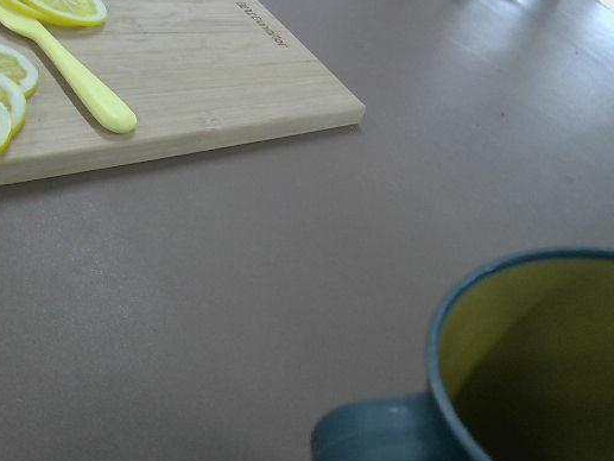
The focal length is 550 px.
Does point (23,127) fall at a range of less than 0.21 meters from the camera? no
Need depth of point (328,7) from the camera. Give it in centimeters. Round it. around 59 centimeters
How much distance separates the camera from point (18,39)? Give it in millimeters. around 330 millimeters
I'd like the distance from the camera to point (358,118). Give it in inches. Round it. around 17 inches
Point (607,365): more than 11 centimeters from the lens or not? yes
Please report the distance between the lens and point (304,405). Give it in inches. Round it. around 10 inches
